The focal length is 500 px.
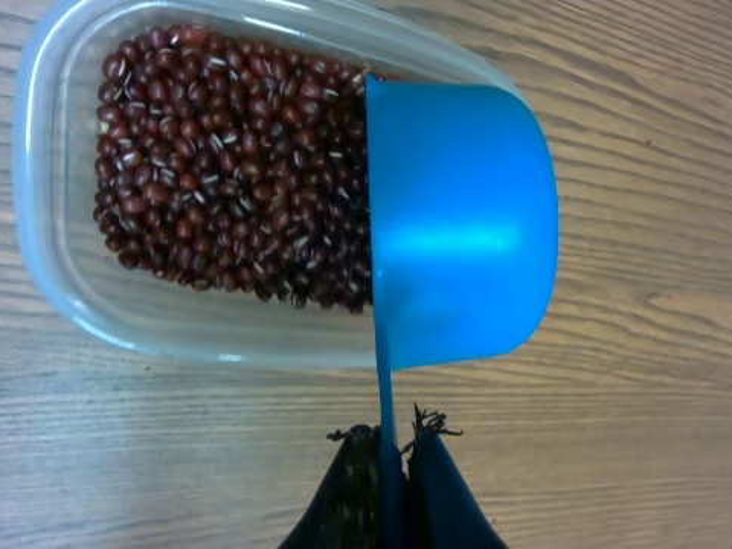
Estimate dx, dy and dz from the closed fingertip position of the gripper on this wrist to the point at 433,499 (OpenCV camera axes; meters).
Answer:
(0.001, -0.005, -0.030)

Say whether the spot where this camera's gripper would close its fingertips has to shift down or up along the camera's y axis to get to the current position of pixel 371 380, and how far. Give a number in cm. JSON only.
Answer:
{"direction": "down", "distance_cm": 2.5}

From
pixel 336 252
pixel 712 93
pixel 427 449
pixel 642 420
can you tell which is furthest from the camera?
pixel 642 420

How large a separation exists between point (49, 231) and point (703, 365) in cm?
41.3

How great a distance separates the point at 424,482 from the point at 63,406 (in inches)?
9.05

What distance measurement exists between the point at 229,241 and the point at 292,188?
0.030 meters

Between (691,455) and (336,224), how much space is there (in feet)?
1.289

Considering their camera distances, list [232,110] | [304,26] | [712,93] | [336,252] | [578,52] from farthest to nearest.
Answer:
[712,93]
[578,52]
[336,252]
[232,110]
[304,26]

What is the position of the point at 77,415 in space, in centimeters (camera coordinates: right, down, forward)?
(-13.6, 6.7, 24.5)

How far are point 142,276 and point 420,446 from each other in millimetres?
136

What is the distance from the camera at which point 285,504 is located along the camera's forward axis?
0.299m

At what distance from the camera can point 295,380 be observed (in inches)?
10.57

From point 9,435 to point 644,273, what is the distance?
357 mm

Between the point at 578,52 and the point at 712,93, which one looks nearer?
the point at 578,52

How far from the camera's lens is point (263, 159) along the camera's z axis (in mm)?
175

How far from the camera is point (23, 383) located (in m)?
0.233

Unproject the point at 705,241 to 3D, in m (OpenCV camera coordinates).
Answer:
(0.225, -0.022, 0.308)

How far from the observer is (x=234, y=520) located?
0.963 feet

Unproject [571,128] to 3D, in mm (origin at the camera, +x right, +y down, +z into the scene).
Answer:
(109, -77, 253)

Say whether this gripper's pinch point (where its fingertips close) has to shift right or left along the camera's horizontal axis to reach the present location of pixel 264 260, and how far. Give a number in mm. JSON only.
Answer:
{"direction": "left", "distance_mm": 45}

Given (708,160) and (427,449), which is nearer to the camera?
(427,449)

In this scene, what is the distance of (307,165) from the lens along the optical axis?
180 millimetres

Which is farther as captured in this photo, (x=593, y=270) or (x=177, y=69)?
(x=593, y=270)

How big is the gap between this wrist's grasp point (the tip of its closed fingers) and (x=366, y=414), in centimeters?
20.0

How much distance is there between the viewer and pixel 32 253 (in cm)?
14.4

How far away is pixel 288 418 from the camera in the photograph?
276mm

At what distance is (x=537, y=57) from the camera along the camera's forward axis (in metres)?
0.233
